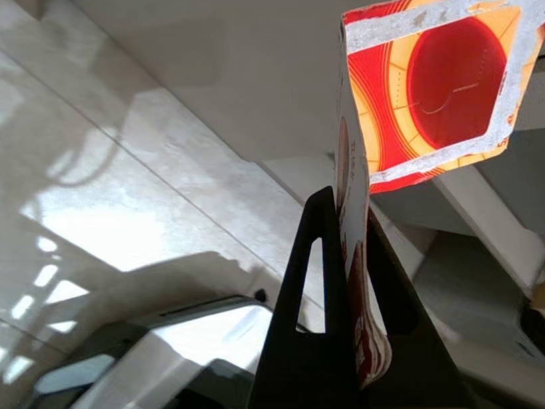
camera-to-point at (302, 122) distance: 55.3 centimetres
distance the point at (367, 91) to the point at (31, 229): 73.9 centimetres
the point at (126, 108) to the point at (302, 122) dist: 36.6 centimetres
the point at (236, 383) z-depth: 61.7 centimetres
